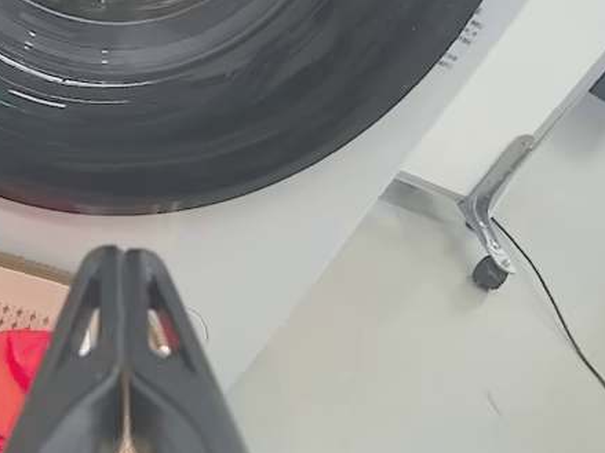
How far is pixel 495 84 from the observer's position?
1.300 m

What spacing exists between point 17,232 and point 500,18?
1.264 feet

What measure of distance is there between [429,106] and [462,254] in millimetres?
940

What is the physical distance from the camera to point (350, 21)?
0.454m

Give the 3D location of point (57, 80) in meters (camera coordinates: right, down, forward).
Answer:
(-0.168, -0.103, 0.447)

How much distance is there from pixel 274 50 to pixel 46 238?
0.773 feet

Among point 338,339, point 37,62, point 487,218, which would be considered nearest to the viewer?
point 37,62

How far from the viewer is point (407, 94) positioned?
0.485 m

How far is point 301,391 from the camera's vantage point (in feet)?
2.764

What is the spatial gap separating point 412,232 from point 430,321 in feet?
0.832

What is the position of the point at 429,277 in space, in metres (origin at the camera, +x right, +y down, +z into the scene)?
(0.214, 0.087, 1.282)

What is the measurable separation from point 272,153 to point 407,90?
0.097 meters

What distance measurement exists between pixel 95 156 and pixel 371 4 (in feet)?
0.685

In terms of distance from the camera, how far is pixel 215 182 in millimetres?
489

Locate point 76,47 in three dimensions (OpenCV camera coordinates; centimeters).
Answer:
(-15.4, -12.6, 44.8)

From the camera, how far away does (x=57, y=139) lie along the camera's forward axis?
0.452m

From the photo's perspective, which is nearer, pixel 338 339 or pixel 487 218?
pixel 338 339

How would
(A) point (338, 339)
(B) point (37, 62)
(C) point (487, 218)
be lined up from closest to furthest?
(B) point (37, 62) < (A) point (338, 339) < (C) point (487, 218)

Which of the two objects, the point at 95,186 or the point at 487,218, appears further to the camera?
the point at 487,218

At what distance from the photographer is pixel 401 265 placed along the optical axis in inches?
49.03

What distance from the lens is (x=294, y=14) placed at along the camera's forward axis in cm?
46.5

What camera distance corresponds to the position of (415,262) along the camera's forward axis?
1287 millimetres
